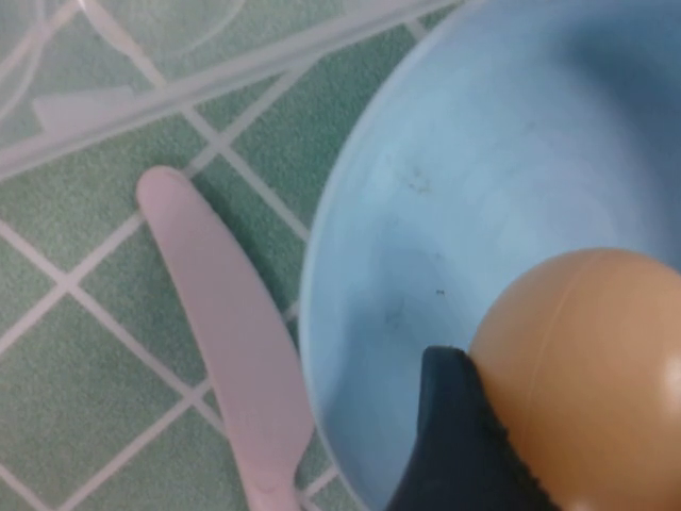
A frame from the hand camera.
Hey, which is nearer the camera, the spot at 534,428 or the spot at 17,52?
A) the spot at 17,52
B) the spot at 534,428
=> B
Estimate the camera's range to the spot at 53,161.
A) 14.7 centimeters
B) 6.8 centimeters
=> A
What distance is the spot at 442,181 from the camera at?
A) 15.0 centimeters
B) 10.7 centimeters
=> A
Give the depth of the spot at 245,287 relative to the camera.
A) 21.8 centimeters
B) 15.3 centimeters
C) 31.0 centimeters
=> B
